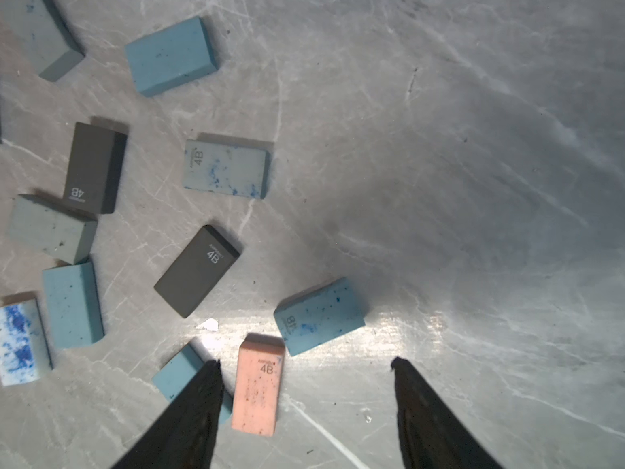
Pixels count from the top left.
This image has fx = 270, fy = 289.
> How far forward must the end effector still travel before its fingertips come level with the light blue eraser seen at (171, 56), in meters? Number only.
0.103
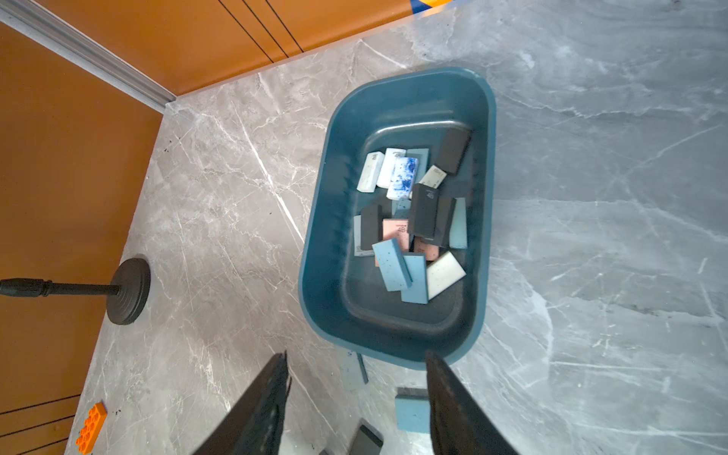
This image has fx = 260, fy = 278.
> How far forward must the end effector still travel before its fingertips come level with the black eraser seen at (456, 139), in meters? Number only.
0.216
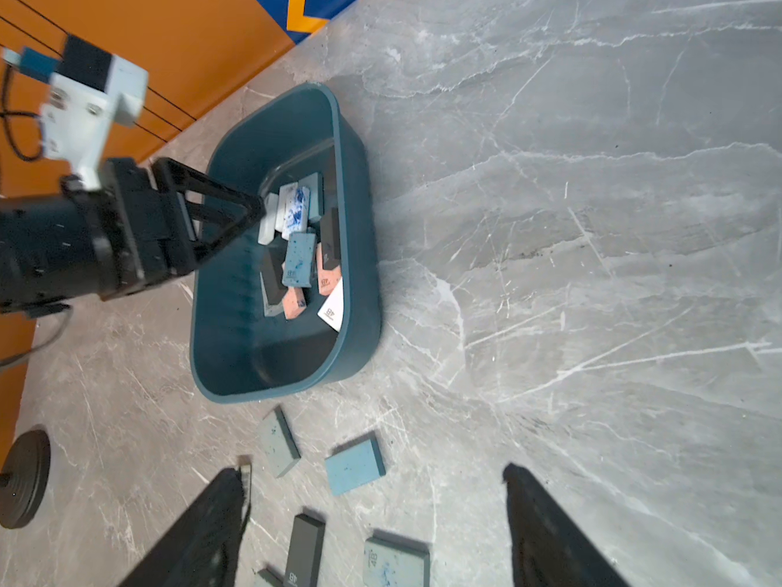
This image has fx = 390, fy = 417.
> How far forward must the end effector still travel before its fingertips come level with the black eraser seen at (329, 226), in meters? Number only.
0.248
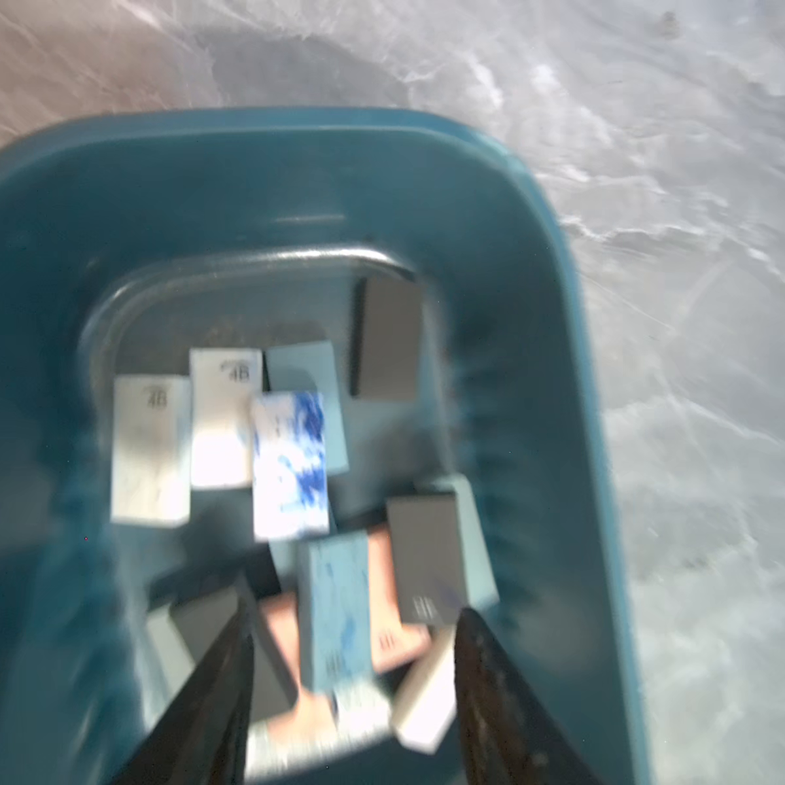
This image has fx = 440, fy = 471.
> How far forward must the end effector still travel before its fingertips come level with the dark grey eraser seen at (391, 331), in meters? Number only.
0.095
